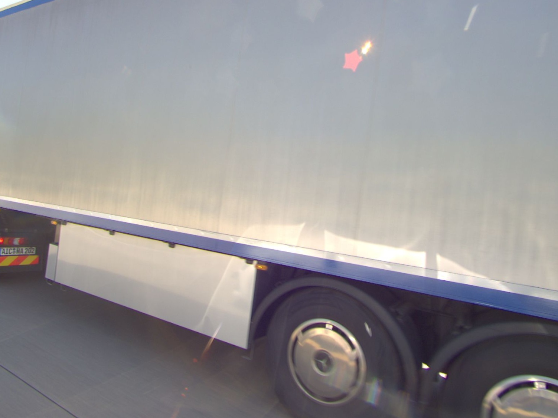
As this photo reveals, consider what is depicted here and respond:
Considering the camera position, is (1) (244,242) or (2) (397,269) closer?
(2) (397,269)

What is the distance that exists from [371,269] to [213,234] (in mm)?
1394

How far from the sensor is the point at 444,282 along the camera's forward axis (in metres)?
2.21

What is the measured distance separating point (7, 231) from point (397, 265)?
202 inches

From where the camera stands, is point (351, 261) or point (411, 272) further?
point (351, 261)

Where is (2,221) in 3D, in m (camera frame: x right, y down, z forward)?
(-4.16, 0.18, 5.40)

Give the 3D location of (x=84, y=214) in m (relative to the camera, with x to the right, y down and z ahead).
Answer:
(-2.14, 0.06, 3.99)

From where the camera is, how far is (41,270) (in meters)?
4.56

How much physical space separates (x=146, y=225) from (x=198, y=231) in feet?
2.17

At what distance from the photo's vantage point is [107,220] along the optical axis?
3767mm

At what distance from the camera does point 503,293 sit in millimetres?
2082

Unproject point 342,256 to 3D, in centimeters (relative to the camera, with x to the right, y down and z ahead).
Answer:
(43, 31, 251)

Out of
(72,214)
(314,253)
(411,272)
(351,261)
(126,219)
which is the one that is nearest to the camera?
(411,272)

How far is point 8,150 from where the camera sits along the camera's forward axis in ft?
15.2

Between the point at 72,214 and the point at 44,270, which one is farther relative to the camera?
the point at 44,270

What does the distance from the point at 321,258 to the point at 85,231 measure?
13.7ft

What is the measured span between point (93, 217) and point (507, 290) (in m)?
3.77

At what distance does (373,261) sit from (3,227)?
5.35 meters

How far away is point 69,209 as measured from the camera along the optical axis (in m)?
4.17

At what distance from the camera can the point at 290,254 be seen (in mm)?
2731

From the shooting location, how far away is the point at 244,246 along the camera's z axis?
294 centimetres

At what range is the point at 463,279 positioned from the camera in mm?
2129

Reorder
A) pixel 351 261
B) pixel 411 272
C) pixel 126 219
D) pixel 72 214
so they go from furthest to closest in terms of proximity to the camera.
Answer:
1. pixel 72 214
2. pixel 126 219
3. pixel 351 261
4. pixel 411 272
